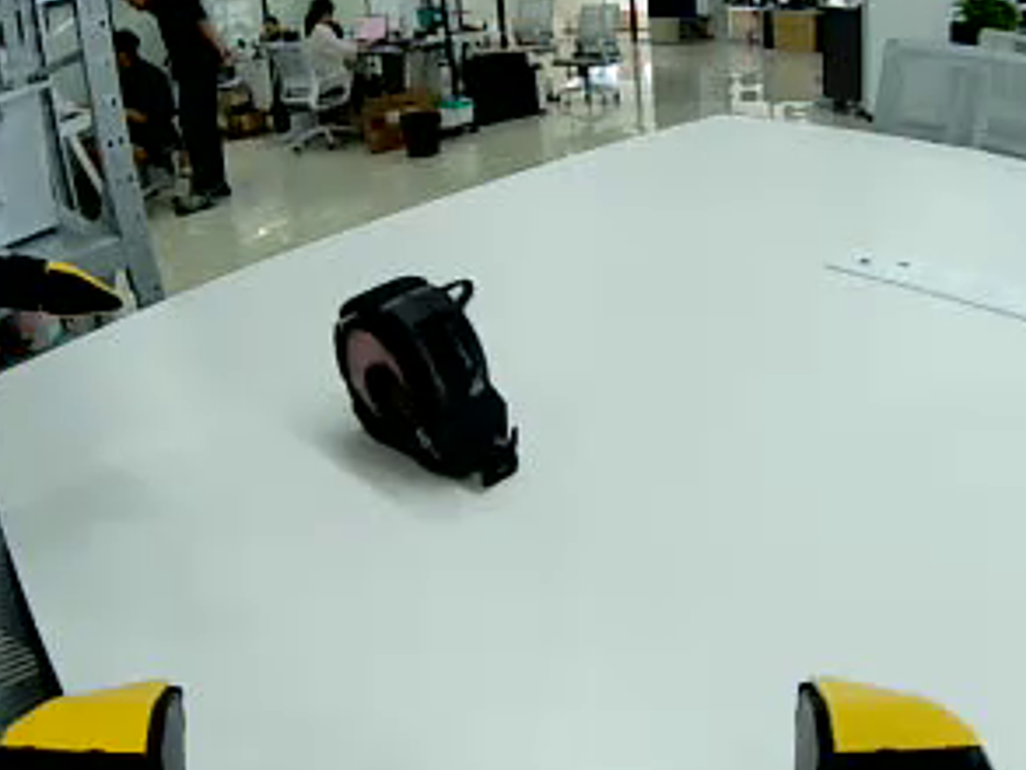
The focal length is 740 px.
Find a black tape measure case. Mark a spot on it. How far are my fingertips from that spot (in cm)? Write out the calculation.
Where the fingertips would meet: at (518, 678), depth ≈ 12.5 cm
Black tape measure case: at (407, 351), depth ≈ 33.6 cm
Forward = object depth - fingertip depth = 33.6 - 12.5 = 21.1 cm
Right of the fingertips ≈ -4.4 cm
Down from the fingertips ≈ -5.7 cm
Distance = sqrt(forward^2 + right^2 + down^2) = sqrt(21.1^2 + (-4.4)^2 + (-5.7)^2) = 22.3 cm
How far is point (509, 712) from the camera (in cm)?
22.9
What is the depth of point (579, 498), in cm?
33.3
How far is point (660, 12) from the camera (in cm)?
530.5
